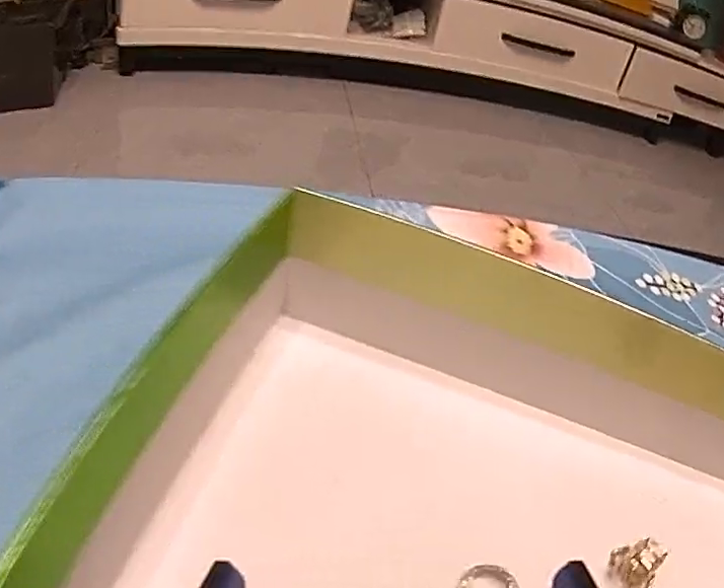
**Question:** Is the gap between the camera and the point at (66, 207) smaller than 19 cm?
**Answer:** No.

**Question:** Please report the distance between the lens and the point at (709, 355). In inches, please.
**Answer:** 9.1 in.

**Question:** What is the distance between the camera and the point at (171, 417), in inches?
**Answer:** 7.9 in.

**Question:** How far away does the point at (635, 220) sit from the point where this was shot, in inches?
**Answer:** 56.7 in.

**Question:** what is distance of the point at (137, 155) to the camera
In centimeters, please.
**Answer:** 124.4 cm.

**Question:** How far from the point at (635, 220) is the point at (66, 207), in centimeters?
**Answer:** 139.6 cm.

